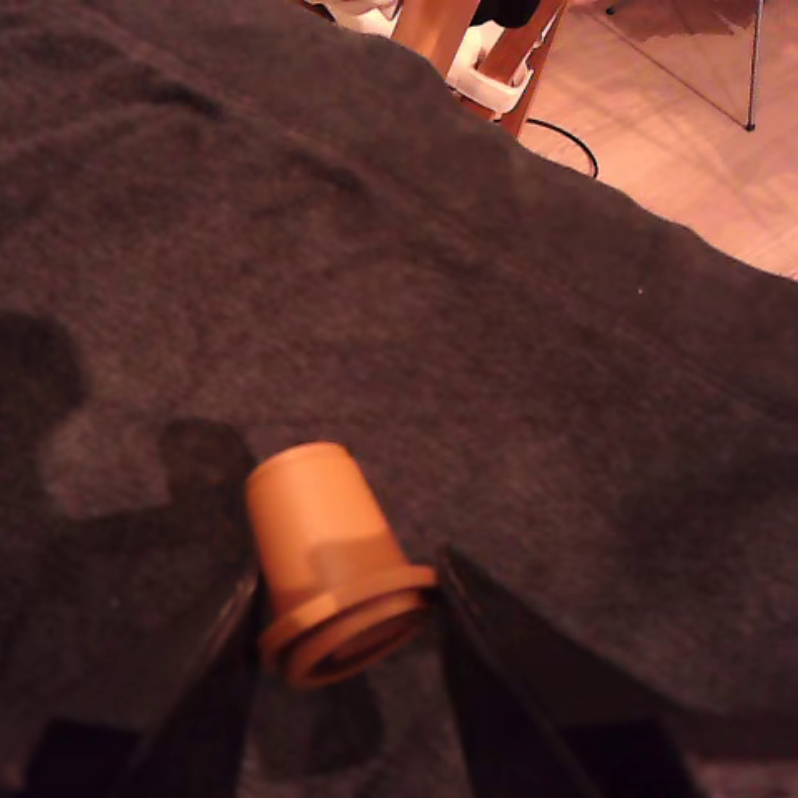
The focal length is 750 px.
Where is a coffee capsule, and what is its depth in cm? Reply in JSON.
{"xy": [325, 566], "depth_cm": 11.5}
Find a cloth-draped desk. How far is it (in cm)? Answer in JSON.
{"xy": [577, 401], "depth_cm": 21.7}
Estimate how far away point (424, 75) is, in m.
0.271
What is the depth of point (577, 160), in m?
1.395
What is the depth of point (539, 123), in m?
1.432
